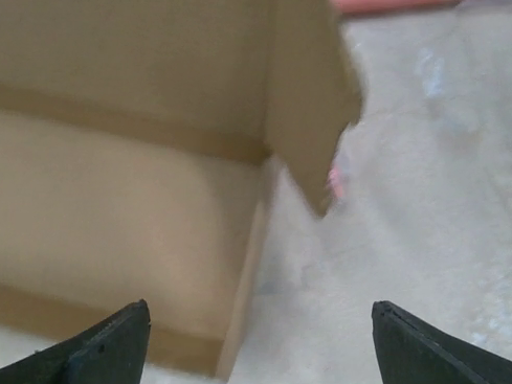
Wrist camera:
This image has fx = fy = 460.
- which way should the gripper go, right or left, to line up with the paper box located at (35, 213)?
- left
- Is it true that advancing the gripper 4.9cm would make its fingertips undershoot the paper box located at (35, 213)?
- yes
